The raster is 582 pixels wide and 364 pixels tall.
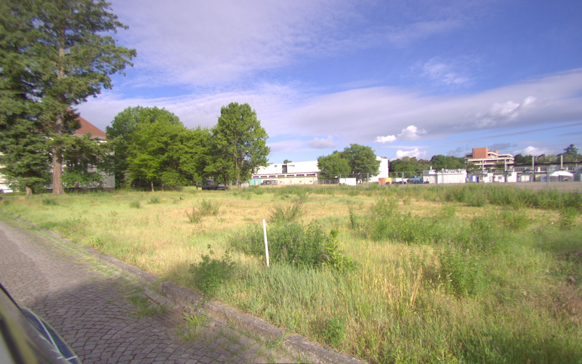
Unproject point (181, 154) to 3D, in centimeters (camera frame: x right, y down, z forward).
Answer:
(-1582, -391, 4534)

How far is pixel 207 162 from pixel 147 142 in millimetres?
16050

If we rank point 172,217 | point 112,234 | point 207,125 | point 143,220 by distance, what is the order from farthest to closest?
point 207,125 > point 172,217 > point 143,220 > point 112,234

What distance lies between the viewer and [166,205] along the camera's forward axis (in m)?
19.9

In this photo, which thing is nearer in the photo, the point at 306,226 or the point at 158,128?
the point at 306,226

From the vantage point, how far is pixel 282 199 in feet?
73.0

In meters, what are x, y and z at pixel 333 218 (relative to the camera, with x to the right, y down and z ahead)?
(1.55, 1.22, 9.97)

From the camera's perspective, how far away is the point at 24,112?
32484 millimetres

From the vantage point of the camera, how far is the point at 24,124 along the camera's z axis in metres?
32.0

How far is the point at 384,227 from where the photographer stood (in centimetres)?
676

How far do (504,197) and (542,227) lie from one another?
6179 mm

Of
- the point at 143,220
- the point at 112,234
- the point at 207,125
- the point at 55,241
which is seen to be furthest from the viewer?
the point at 207,125

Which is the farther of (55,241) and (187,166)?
(187,166)

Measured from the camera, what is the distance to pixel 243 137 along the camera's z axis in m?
37.0

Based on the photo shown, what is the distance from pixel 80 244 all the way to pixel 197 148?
41844mm

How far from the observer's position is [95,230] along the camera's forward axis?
8996 millimetres

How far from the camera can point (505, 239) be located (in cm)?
590

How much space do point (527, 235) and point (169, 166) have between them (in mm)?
49153

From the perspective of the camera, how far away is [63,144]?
30.2 m

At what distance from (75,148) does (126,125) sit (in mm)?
34023

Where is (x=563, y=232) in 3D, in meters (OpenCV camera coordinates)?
(5.98, 1.07, 6.52)

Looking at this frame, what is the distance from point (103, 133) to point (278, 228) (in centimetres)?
7667
